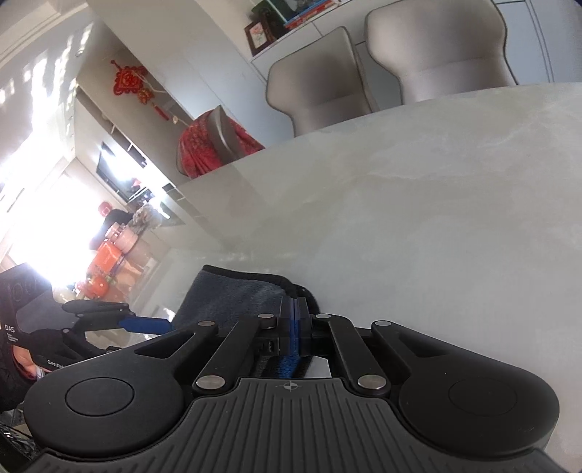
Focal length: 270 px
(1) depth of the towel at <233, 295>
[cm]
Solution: ~23.4 cm
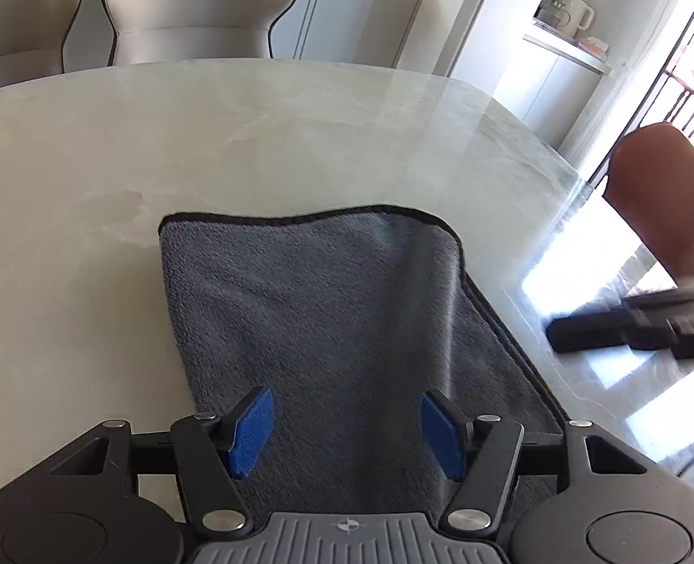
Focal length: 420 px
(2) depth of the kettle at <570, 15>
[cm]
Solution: ~151.2 cm
